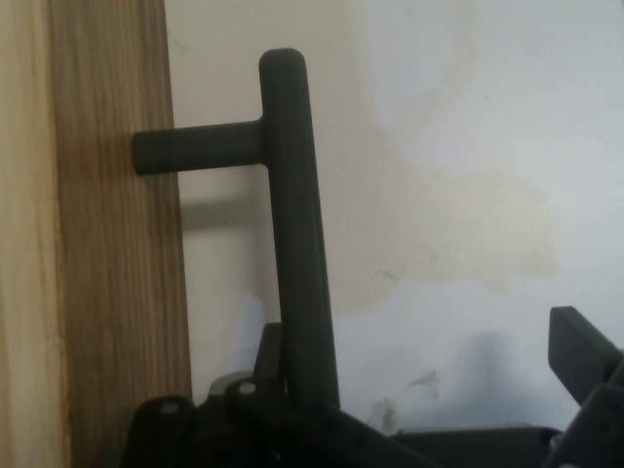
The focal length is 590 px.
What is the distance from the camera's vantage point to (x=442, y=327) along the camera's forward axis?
235mm

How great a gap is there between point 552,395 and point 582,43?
0.474 ft

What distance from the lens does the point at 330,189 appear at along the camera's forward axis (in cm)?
24.5

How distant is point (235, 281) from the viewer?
9.46 inches

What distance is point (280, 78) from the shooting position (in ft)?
0.54

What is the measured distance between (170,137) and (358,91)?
4.13 inches

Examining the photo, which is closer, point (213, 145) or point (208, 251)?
point (213, 145)

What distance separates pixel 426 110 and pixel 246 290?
10.6 centimetres

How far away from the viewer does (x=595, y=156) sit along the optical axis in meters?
0.24

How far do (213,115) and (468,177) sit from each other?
0.11 metres

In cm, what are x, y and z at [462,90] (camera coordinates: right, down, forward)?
(6.3, -6.0, 24.7)

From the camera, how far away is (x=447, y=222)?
24.1cm

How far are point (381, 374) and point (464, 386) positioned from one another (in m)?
0.03

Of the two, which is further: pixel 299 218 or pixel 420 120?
pixel 420 120

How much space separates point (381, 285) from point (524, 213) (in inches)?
2.54

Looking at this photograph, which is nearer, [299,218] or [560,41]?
[299,218]

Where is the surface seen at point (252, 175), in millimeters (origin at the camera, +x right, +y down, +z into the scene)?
(-25, -24, 245)

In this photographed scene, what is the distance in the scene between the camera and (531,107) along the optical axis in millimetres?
245

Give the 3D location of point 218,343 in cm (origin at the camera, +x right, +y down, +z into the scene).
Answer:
(-3.8, 4.4, 23.7)

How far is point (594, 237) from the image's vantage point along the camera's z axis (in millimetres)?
237

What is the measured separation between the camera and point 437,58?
250 mm
